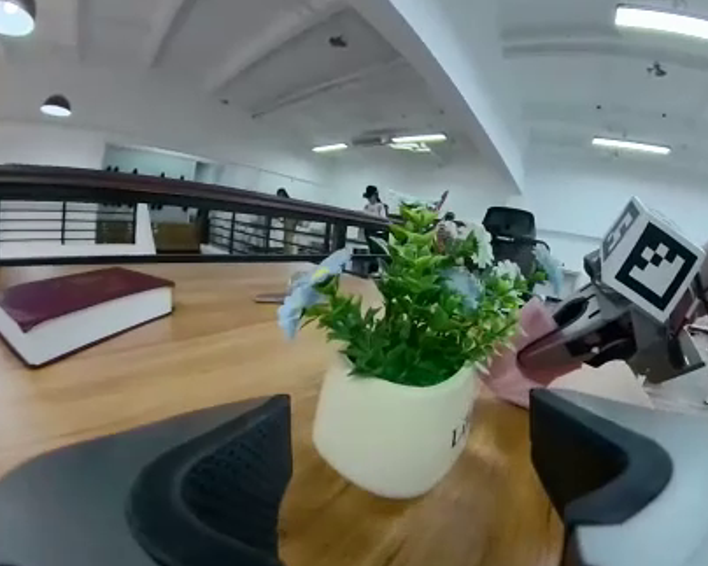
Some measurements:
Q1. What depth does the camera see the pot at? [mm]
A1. 131 millimeters

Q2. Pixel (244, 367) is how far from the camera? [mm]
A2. 271 millimeters

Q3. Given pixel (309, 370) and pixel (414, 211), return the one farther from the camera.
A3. pixel (309, 370)

